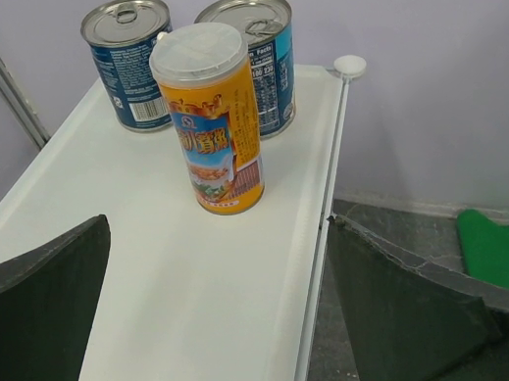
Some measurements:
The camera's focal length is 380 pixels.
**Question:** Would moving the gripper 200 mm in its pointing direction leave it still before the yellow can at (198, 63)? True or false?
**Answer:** false

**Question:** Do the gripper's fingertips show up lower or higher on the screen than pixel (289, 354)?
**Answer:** higher

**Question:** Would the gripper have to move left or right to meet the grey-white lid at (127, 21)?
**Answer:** left

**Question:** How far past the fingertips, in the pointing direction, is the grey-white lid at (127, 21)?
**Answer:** around 27.1 cm

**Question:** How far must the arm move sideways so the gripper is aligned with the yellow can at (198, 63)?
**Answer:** left: 1.2 cm

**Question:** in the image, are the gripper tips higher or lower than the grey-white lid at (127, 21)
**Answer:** lower

